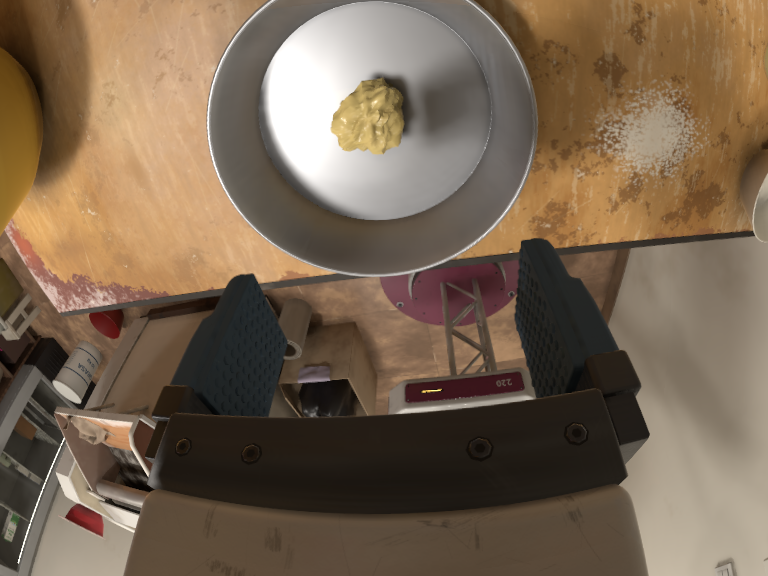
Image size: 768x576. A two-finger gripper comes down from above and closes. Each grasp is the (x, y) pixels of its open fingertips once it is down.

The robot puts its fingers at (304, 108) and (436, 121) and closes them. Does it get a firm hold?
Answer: Yes

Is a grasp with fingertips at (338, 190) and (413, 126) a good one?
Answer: No

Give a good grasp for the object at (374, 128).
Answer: [[324, 100], [419, 128]]

